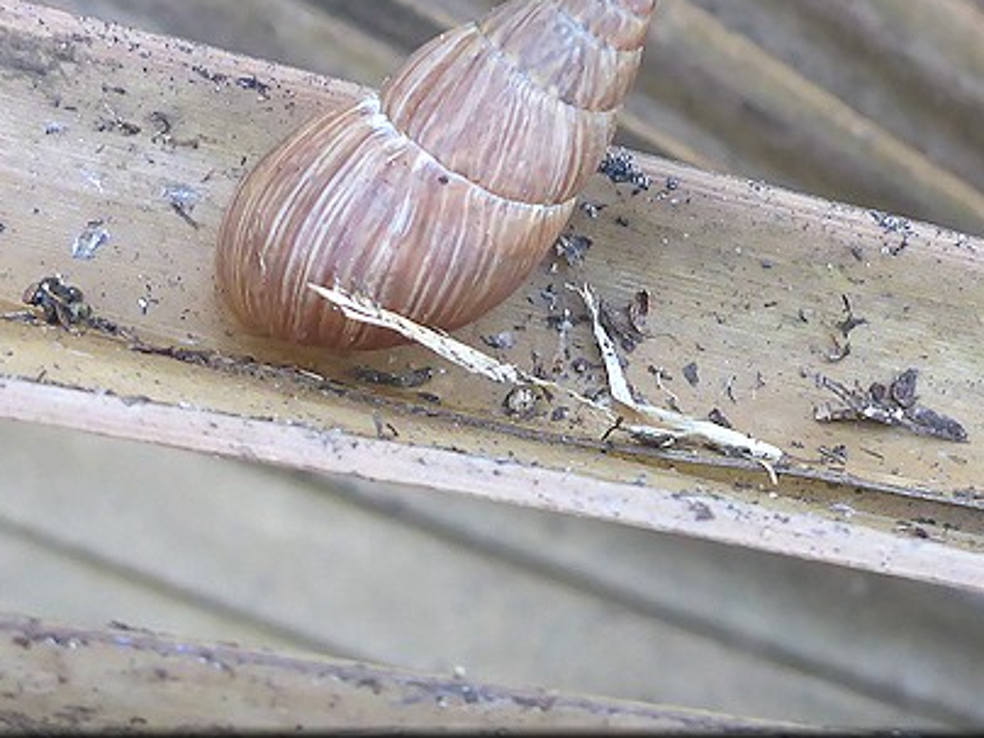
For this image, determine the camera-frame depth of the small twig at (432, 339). 8.9 cm
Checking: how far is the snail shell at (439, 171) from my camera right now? 8.9 cm
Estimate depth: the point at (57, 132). 9.5 cm
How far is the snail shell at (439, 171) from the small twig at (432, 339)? 0.7 cm
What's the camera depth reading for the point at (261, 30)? 12.2 cm
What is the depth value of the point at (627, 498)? 8.5 cm
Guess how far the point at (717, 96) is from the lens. 12.0 cm
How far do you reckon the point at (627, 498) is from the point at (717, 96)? 4.0 cm
